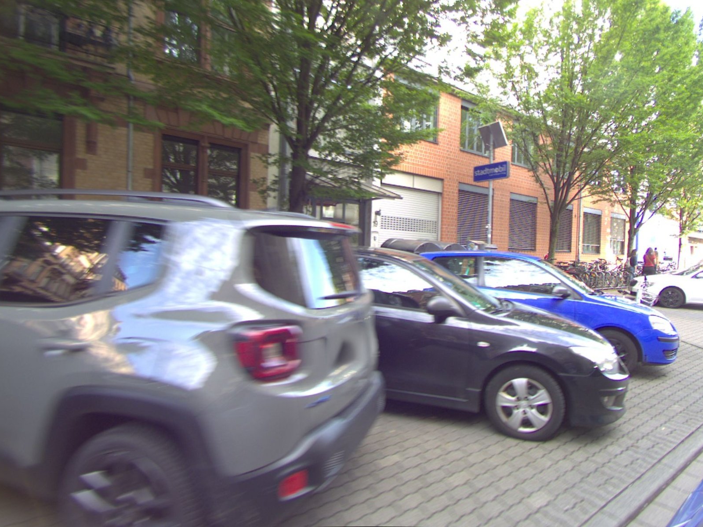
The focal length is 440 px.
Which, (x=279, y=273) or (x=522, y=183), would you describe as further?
(x=522, y=183)

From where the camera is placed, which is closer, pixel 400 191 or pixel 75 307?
pixel 75 307

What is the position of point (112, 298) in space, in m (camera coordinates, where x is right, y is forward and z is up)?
(-1.05, 1.98, -0.15)

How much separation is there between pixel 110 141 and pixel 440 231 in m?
11.2

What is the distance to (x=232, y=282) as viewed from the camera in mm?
1857

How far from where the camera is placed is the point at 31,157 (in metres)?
13.4

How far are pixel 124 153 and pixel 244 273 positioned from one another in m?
9.63

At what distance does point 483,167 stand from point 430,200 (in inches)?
326

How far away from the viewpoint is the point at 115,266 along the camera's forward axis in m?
2.02

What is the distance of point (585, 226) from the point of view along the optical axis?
934 inches

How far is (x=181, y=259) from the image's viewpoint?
1.93 meters

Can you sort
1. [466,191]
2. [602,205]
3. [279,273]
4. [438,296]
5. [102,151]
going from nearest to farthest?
[279,273] → [438,296] → [102,151] → [466,191] → [602,205]

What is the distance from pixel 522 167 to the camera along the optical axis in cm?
1963

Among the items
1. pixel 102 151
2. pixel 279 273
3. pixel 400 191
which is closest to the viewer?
pixel 279 273

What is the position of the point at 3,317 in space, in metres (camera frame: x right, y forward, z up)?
(-1.62, 2.12, -0.24)

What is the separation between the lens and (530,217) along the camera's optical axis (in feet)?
66.4

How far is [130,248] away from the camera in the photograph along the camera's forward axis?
2033 millimetres

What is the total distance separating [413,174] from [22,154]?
12.2 m

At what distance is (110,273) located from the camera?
1.99 m

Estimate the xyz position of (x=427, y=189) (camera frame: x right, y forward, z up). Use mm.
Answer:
(2894, 16245, 2678)

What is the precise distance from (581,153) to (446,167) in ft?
15.6

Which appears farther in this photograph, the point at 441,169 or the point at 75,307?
the point at 441,169

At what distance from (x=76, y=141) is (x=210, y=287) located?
9.46m
